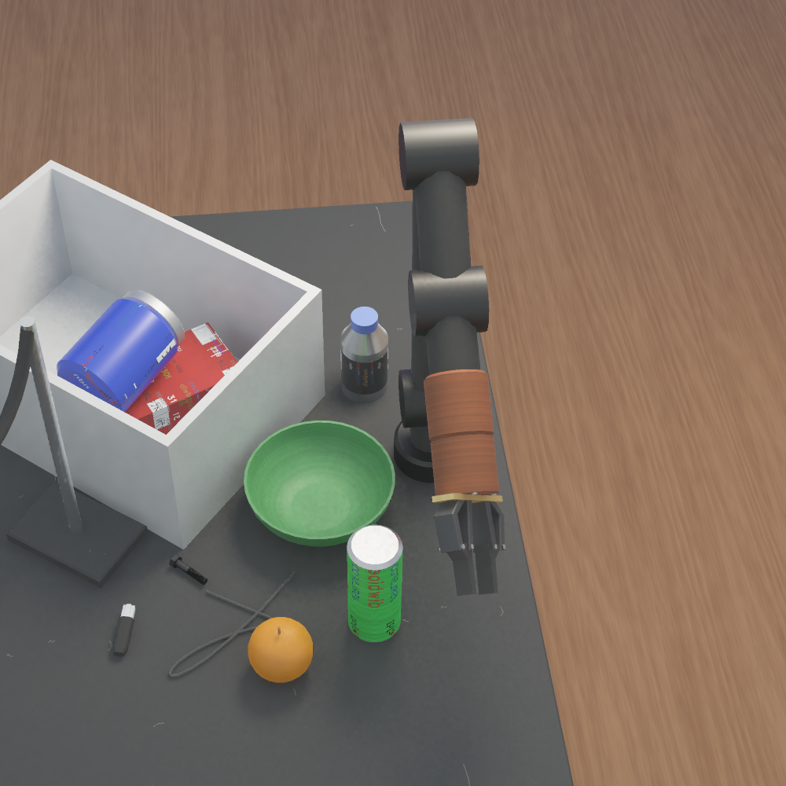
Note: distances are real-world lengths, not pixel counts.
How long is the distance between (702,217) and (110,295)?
149.2 centimetres

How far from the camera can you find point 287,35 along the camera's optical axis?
132.54 inches

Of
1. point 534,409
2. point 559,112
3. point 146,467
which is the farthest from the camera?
point 559,112

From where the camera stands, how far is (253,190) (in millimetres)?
3026

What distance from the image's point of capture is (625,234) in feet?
9.696

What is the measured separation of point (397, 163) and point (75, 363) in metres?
1.596

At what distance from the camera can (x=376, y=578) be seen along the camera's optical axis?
4.764ft

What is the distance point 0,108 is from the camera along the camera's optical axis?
318.5 cm

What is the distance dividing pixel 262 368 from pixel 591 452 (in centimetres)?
111.6

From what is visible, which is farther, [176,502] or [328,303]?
[328,303]

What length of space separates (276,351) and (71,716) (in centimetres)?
42.0

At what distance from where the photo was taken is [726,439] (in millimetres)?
2618

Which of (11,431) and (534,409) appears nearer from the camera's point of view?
(11,431)

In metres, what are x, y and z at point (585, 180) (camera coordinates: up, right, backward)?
(0.424, 0.384, -3.059)

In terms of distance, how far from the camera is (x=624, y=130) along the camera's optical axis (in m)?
3.165

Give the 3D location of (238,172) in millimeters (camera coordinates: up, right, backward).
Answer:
(439, -308, -3062)

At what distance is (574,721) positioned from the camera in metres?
2.256
